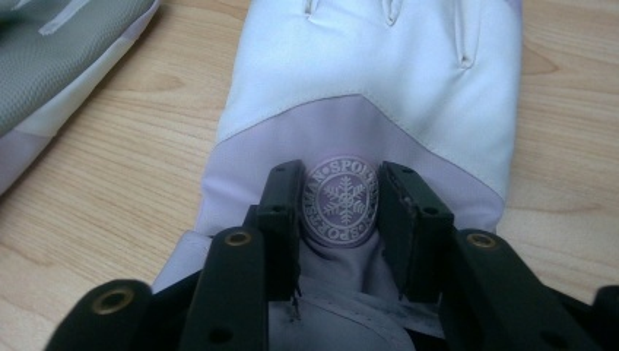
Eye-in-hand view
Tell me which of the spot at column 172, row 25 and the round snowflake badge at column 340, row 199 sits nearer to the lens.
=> The round snowflake badge at column 340, row 199.
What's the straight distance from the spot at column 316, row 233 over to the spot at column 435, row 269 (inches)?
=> 1.3 inches.
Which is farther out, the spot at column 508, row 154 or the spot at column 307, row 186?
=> The spot at column 508, row 154.
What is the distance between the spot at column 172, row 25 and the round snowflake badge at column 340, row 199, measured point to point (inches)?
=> 6.0 inches.
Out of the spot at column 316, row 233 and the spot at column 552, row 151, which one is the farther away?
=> The spot at column 552, row 151.
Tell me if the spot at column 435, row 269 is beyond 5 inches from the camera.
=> Nope.
